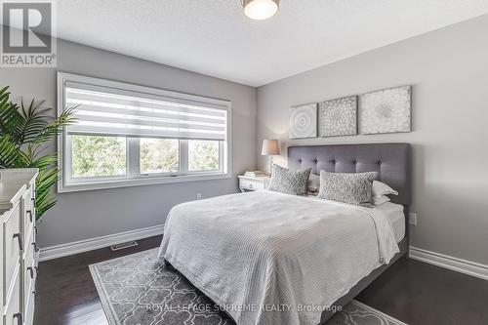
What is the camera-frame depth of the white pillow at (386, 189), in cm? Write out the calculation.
Edges: (373, 192), (397, 191)
Actual size across the view ≈ 25.9 cm
Size in pixels = √((397 − 373)² + (192 − 191)²) = 24 px
Focal length ≈ 230 px
Depth = focal length × actual size / size in pixels = 230 × 25.9 / 24 = 248.2 cm
